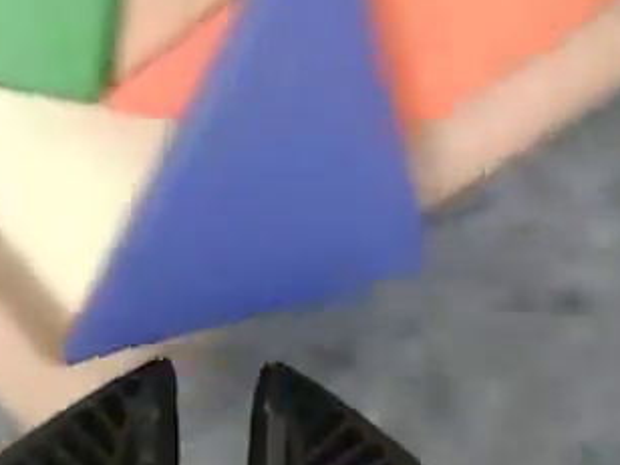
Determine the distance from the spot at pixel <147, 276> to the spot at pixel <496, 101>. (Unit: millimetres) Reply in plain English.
In the real scene, the spot at pixel <147, 276> and the spot at pixel <496, 101> are separated by 50 mm, point to point.

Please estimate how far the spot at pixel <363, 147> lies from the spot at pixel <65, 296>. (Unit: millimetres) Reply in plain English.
The distance separating the spot at pixel <363, 147> and the spot at pixel <65, 296> is roughly 48 mm.

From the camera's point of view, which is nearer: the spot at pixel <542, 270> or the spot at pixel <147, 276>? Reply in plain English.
Out of the spot at pixel <542, 270> and the spot at pixel <147, 276>, closest to the camera is the spot at pixel <147, 276>.

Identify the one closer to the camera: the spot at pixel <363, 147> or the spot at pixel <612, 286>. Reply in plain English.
In this photo, of the spot at pixel <363, 147> and the spot at pixel <612, 286>, the one closer to the camera is the spot at pixel <363, 147>.

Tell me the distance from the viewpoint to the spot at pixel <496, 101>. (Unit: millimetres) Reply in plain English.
The estimated depth of the spot at pixel <496, 101> from the camera is 119 mm.

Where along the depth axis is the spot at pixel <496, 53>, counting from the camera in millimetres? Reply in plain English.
The estimated depth of the spot at pixel <496, 53> from the camera is 115 mm.

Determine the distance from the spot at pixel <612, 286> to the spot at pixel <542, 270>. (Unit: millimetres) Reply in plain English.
The 3D distance between the spot at pixel <612, 286> and the spot at pixel <542, 270> comes to 11 mm.

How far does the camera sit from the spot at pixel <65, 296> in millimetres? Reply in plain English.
Judging by eye, the spot at pixel <65, 296> is 127 mm from the camera.

